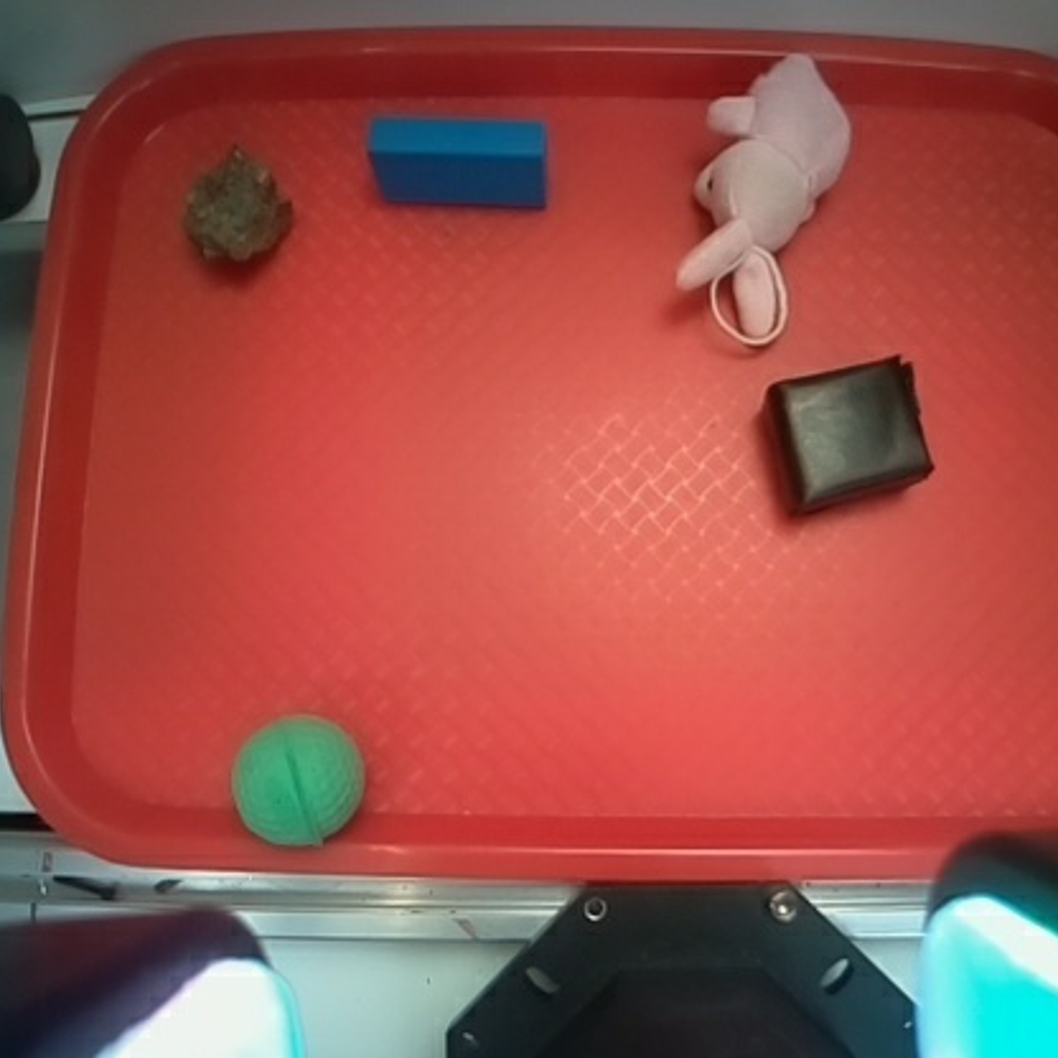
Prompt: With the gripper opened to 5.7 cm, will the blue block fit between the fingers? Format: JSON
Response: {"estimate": true}

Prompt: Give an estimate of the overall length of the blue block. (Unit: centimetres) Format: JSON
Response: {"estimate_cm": 7}

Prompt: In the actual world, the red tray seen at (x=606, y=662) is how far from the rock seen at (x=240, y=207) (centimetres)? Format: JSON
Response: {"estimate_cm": 22}

